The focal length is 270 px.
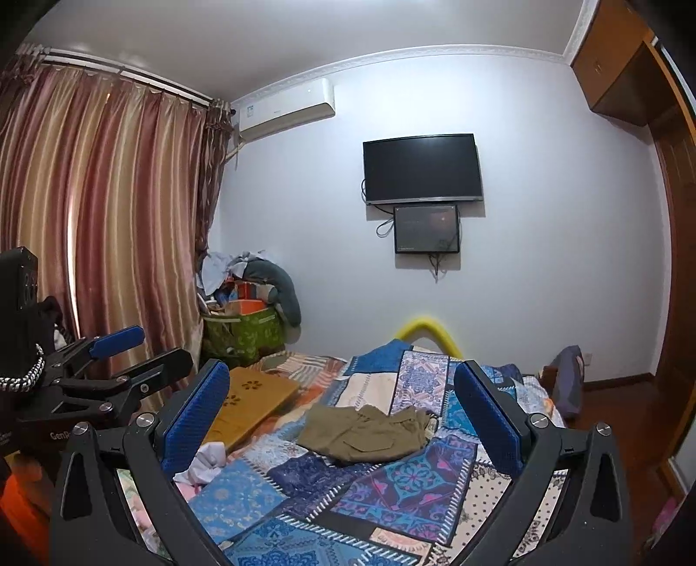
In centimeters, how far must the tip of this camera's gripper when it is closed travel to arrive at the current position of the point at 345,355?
179.1

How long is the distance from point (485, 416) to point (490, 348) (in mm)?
1716

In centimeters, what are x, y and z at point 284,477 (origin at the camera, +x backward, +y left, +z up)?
(-43.9, 11.2, -38.2)

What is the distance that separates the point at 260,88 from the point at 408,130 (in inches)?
56.84

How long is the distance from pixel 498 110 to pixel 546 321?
1.42 m

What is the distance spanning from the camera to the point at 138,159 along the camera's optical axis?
4.179ft

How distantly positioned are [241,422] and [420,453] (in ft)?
1.75

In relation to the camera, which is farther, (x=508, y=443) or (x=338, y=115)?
(x=338, y=115)

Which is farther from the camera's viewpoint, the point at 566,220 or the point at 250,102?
the point at 250,102

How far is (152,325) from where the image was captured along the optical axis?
1.41 meters

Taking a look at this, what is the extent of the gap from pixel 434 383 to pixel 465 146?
1.38 meters

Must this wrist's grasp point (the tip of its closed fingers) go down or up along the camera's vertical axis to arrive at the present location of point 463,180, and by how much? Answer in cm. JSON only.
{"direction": "up", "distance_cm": 68.2}

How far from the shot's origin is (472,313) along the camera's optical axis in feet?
5.01

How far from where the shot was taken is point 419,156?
4.798 feet

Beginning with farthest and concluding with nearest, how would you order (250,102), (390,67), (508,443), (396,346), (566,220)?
(250,102), (390,67), (566,220), (396,346), (508,443)

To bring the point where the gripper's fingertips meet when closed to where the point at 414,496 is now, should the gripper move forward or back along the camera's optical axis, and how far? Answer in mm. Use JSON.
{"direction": "forward", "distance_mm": 206}

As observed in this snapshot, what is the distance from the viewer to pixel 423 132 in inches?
58.58

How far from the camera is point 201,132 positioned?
71.49 inches

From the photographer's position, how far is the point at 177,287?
1590 millimetres

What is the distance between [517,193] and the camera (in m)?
1.32

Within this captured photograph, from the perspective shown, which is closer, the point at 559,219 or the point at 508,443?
the point at 508,443

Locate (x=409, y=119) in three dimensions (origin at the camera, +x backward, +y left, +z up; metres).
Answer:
(-1.503, -0.470, 1.136)

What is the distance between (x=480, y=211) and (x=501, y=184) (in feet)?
0.78

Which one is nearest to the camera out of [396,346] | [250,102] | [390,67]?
[396,346]

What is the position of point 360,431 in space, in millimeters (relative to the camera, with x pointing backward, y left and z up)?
(-580, -50, -343)

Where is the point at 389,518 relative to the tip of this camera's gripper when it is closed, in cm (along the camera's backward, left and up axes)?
(-15.7, -7.3, -30.5)

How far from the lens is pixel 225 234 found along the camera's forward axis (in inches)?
85.31
